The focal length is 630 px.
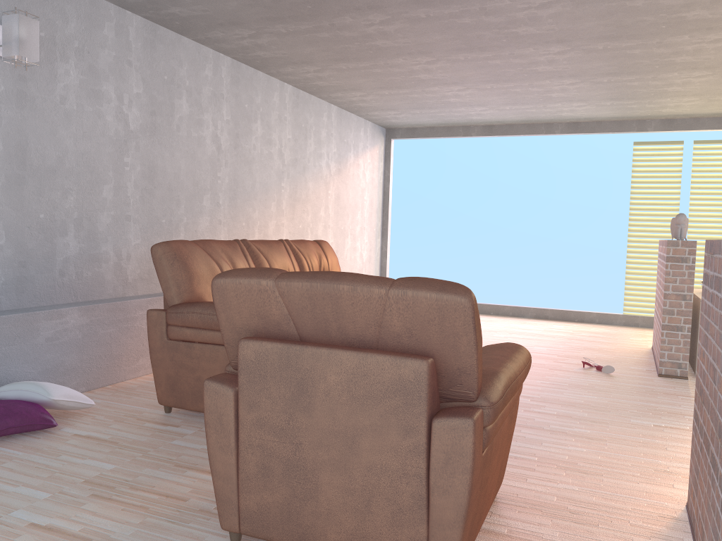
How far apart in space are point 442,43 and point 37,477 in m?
3.85

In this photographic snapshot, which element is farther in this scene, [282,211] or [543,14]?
[282,211]

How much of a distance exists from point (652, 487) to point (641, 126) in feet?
19.1

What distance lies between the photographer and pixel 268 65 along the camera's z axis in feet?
18.1

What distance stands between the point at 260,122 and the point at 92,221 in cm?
218

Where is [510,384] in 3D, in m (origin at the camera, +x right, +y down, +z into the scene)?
(0.48, 0.36, 1.99)

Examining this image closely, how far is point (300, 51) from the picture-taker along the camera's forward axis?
16.5 feet

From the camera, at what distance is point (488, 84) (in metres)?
5.94

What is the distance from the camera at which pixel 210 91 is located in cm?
507

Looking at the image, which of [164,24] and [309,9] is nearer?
[309,9]

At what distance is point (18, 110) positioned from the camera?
11.5 feet

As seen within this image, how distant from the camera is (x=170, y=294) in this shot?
334 cm

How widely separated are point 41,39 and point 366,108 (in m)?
4.19

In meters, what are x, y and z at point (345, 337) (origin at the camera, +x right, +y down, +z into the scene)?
(-0.05, 0.20, 1.86)

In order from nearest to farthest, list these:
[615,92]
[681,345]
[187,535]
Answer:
[187,535], [681,345], [615,92]

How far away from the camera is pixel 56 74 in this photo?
3.72 meters

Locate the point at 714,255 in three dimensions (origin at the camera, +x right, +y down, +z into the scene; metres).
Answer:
(1.21, -0.05, 2.13)

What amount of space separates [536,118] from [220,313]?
253 inches

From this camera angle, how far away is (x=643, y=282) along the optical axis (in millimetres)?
7518

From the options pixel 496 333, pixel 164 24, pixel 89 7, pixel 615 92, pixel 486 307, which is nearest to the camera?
pixel 89 7

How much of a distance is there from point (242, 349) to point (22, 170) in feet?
7.83

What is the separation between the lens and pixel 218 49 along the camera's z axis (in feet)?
16.6

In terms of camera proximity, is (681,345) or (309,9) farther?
(681,345)
